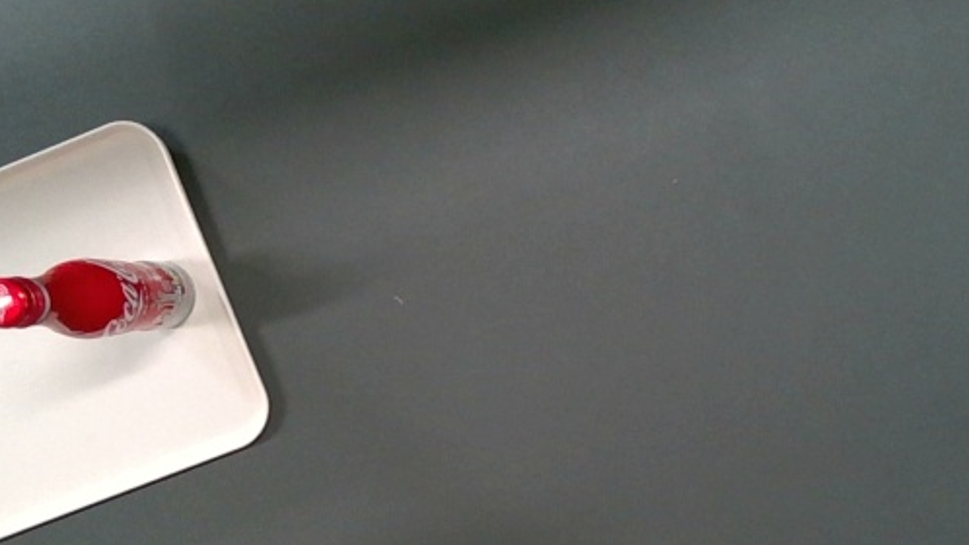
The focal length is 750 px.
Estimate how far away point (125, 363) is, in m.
0.578
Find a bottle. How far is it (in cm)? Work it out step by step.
Pixel: (86, 298)
Opposite edges: (86, 259), (86, 337)
Apparent span = 337 - 259 = 78 px
Physical span: about 4.7 cm
Distance = focal length * physical span / apparent span = 750 * 4.7 / 78 = 45.2 cm
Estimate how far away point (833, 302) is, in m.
0.574
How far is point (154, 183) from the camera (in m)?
0.568
